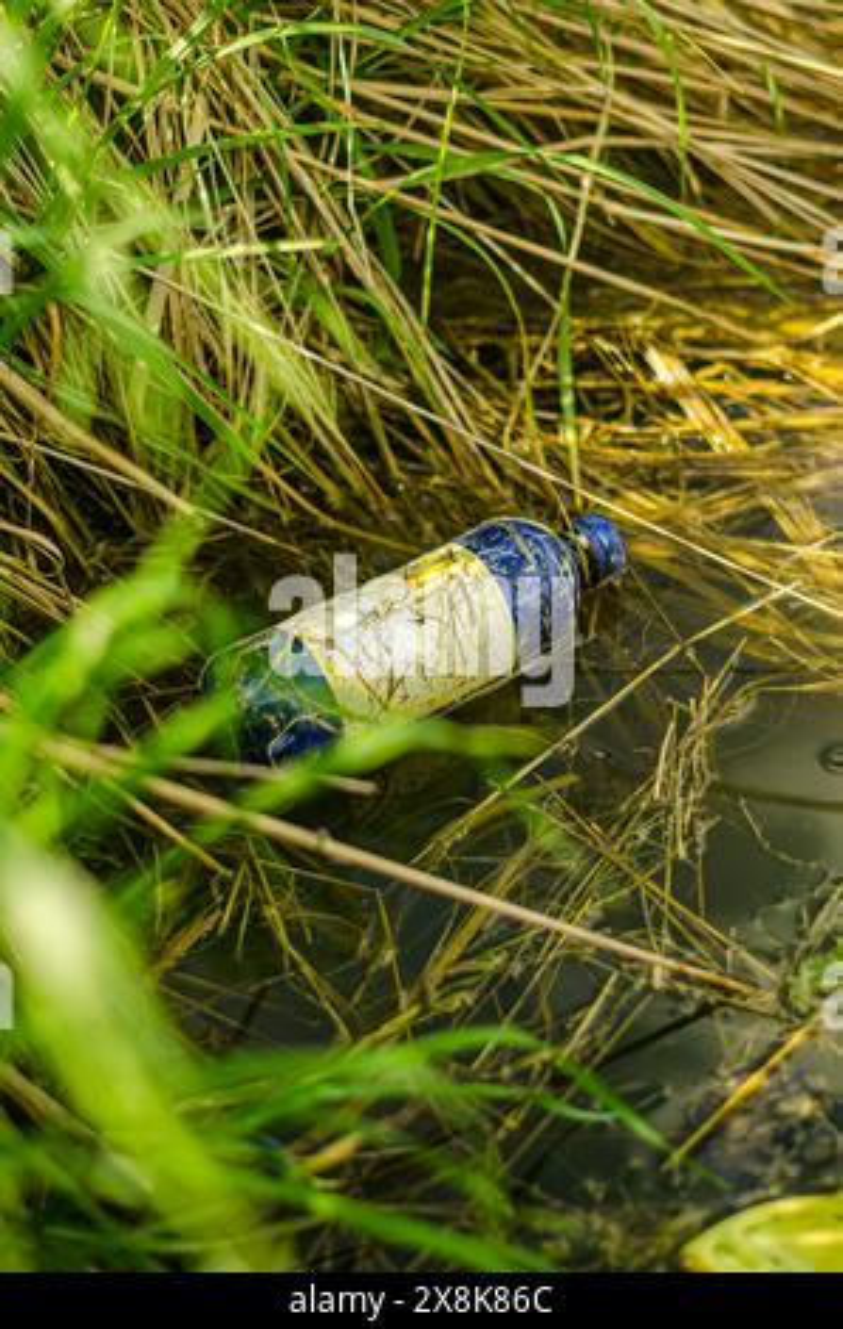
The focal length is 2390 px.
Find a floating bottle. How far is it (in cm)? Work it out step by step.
Pixel: (422, 634)
Edges: (239, 713), (623, 552)
Span in the image = √((623 − 239)² + (713 − 552)²) = 416 px
Physical span ≈ 20.0 cm
Depth = focal length × physical span ÷ span in the image = 2390 × 20.0 ÷ 416 = 114.9 cm
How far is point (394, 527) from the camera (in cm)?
128.6
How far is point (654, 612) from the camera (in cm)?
121.4
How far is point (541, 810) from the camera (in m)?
1.094
